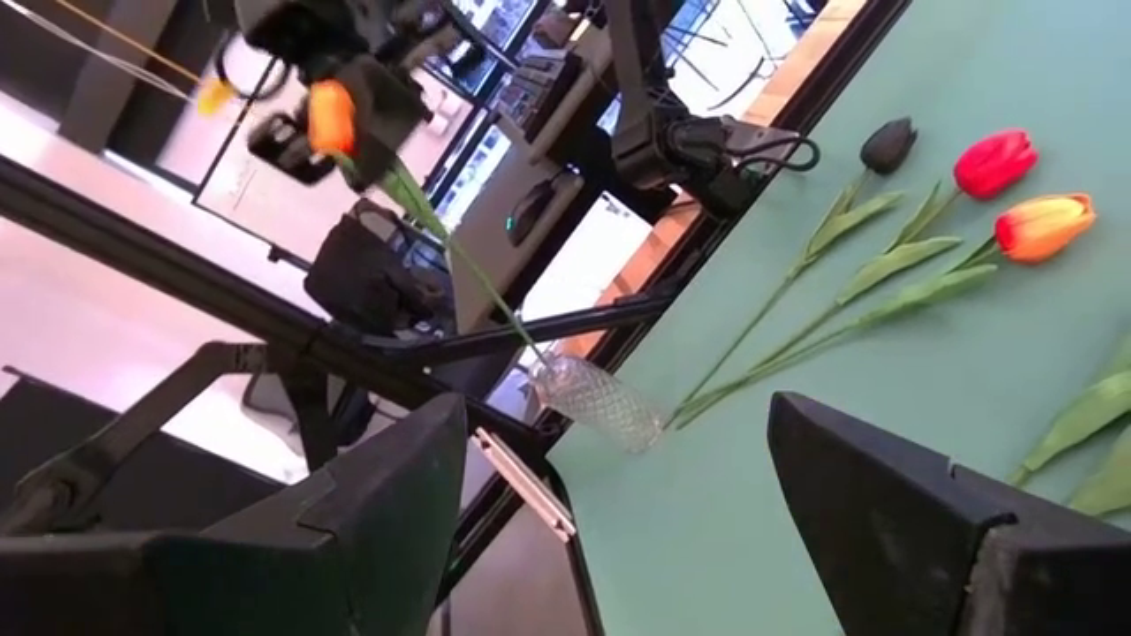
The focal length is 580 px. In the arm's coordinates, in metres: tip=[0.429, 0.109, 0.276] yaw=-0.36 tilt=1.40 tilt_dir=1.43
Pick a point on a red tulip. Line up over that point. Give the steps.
Red tulip: at (995, 161)
Going straight down, the gripper lands: below the picture
Error right in the picture ≈ 0.118 m
Error up in the picture ≈ 0.287 m
Picture right, in the arm's axes = (cos(yaw), sin(yaw)) = (cos(-0.36), sin(-0.36)) = (0.936, -0.352)
Picture up, in the arm's axes = (-sin(yaw), cos(yaw)) = (0.352, 0.936)
Move = error right × picture right + error up × picture up = 0.118 × (0.936, -0.352) + 0.287 × (0.352, 0.936) = (0.211, 0.227) m
Target = tip + move = (0.429, 0.109) + (0.211, 0.227) = (0.640, 0.336) m
Length of the move = √(0.211² + 0.227²) = 0.310 m
Already lined up (within 0.02 m)? 0.310 ≥ 0.02, so no
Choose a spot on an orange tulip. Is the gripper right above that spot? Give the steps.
Orange tulip: at (1043, 223)
Going straight down, the gripper lands: below the picture
Error right in the picture ≈ 0.104 m
Error up in the picture ≈ 0.219 m
Picture right, in the arm's axes = (cos(yaw), sin(yaw)) = (cos(-0.36), sin(-0.36)) = (0.936, -0.352)
Picture up, in the arm's axes = (-sin(yaw), cos(yaw)) = (0.352, 0.936)
Move = error right × picture right + error up × picture up = 0.104 × (0.936, -0.352) + 0.219 × (0.352, 0.936) = (0.174, 0.168) m
Target = tip + move = (0.429, 0.109) + (0.174, 0.168) = (0.603, 0.277) m
Length of the move = √(0.174² + 0.168²) = 0.242 m
Lined up (within 0.02 m)? 0.242 ≥ 0.02, so no
